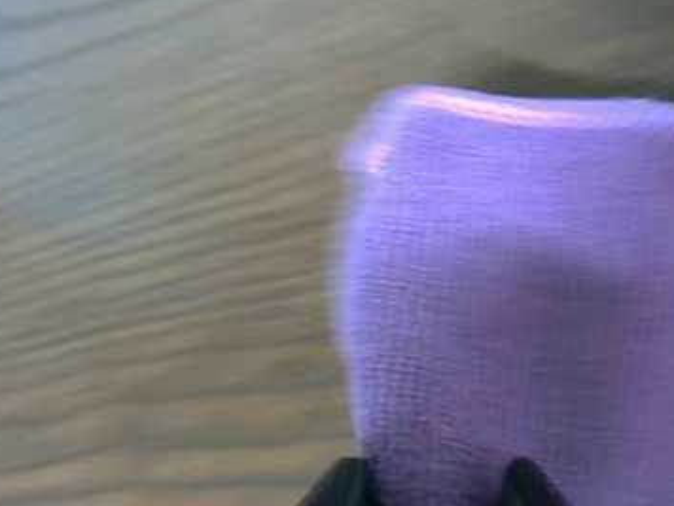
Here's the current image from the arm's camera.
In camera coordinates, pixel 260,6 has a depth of 186 mm.
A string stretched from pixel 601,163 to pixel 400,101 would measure 54 mm.
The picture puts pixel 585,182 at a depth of 121 mm.
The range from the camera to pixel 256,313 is 160 mm.
